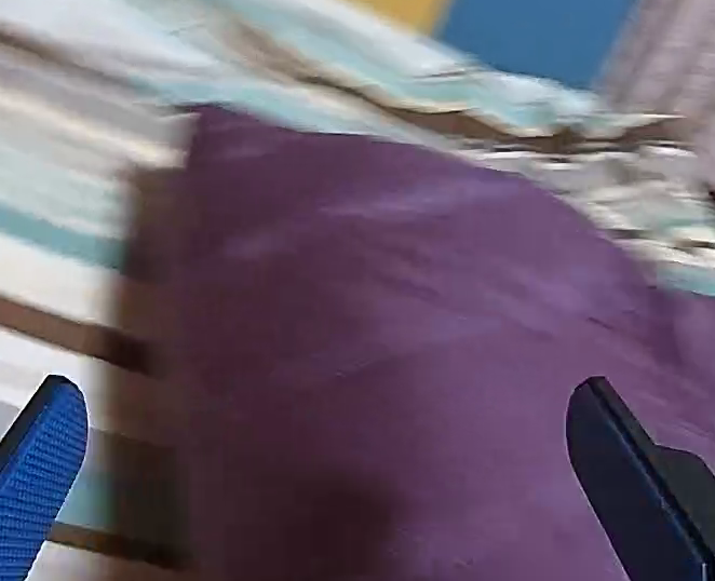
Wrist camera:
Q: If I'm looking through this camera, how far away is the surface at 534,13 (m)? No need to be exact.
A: 1.02
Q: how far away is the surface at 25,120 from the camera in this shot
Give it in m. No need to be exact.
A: 0.32
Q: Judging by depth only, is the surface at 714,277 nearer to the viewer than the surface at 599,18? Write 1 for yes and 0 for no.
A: 1
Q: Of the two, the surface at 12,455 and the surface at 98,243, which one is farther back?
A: surface at 98,243
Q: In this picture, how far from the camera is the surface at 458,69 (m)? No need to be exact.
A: 0.97
